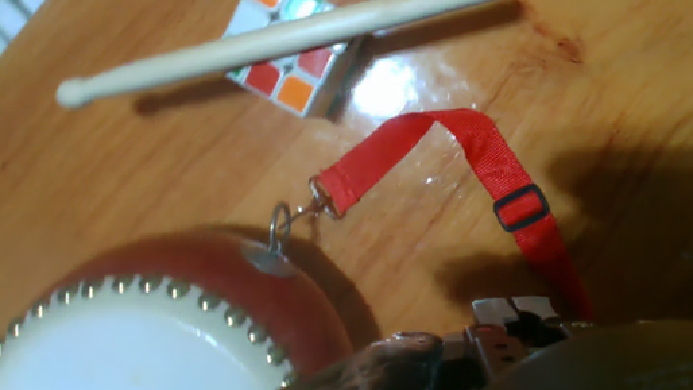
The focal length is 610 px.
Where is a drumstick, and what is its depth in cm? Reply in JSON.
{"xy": [290, 38], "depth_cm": 28.8}
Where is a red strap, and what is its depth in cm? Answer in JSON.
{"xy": [364, 163], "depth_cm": 35.5}
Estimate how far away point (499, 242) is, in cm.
35.6
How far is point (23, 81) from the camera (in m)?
0.369
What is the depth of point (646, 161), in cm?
34.6
